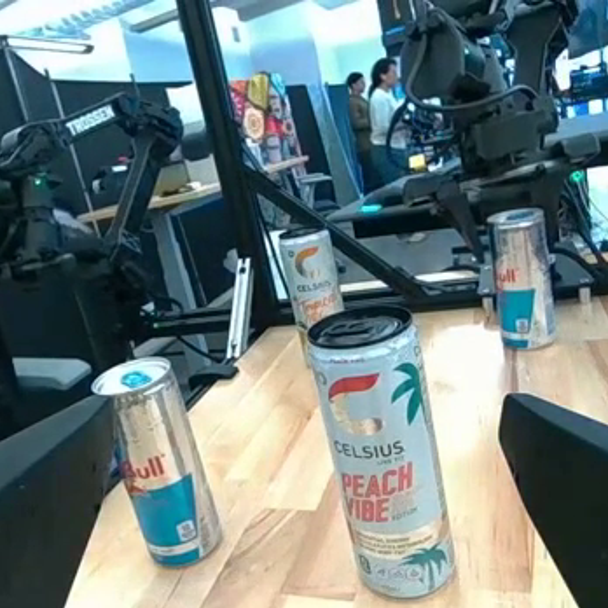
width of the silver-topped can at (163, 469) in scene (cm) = 5.2
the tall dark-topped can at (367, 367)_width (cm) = 5.4
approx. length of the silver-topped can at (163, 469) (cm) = 14.3
